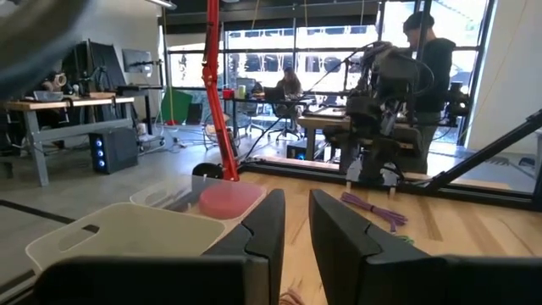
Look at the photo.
<question>Is the distance from the camera to point column 449, row 184 greater than the distance to point column 481, row 36?</question>
<answer>No</answer>
<question>between point column 30, row 116 and point column 173, row 249 which is further from camera</question>
<answer>point column 30, row 116</answer>
<question>how far away is point column 48, row 97 from the camera in this shot
In feet, please. A rough figure will do.</question>
<answer>9</answer>
<question>Point column 506, row 27 or point column 223, row 185: which one is nearer the camera?</question>
<answer>point column 223, row 185</answer>
